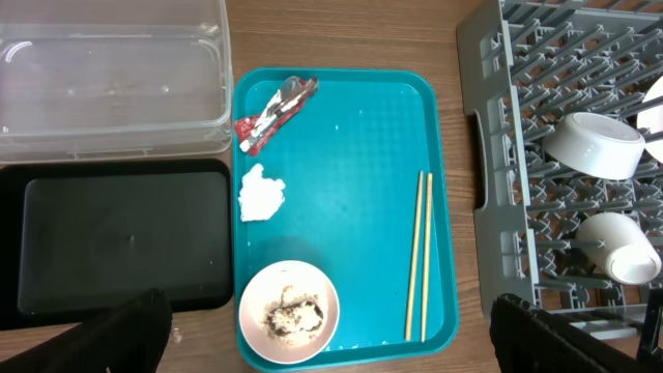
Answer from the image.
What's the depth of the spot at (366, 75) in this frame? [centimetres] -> 51.1
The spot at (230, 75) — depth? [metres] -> 0.383
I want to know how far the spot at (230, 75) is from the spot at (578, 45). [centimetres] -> 54.9
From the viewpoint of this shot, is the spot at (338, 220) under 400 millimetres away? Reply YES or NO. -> NO
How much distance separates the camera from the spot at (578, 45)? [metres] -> 0.541
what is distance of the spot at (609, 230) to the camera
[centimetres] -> 44.8
